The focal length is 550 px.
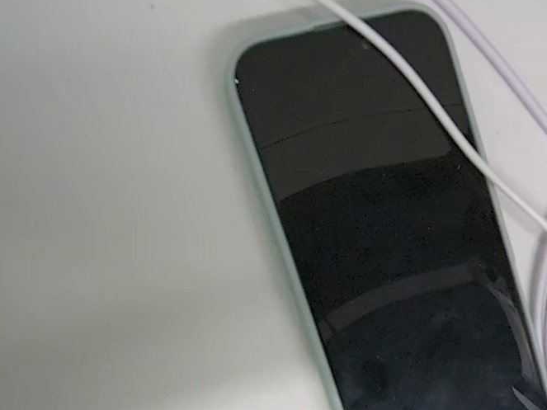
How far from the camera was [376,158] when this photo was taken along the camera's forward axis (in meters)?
0.17

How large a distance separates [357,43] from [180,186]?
67 mm

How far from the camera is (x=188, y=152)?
0.17m

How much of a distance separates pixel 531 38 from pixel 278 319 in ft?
0.41

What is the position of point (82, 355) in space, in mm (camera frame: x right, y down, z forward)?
(-48, 39, 166)

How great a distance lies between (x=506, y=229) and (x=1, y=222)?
0.471 ft

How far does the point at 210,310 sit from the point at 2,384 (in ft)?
0.17

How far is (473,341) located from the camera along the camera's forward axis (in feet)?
0.56

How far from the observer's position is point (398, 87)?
178 mm

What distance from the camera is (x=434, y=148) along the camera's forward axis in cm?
17.7

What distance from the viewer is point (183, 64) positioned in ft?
0.57

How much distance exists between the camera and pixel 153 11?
0.17 m

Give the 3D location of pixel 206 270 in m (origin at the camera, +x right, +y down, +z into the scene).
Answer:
(-0.017, 0.018, 0.170)

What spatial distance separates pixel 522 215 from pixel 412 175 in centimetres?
4.3

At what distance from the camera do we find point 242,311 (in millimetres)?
170

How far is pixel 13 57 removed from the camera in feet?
0.56

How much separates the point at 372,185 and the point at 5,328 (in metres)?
0.10

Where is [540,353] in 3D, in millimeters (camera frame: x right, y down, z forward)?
(92, 48, 174)
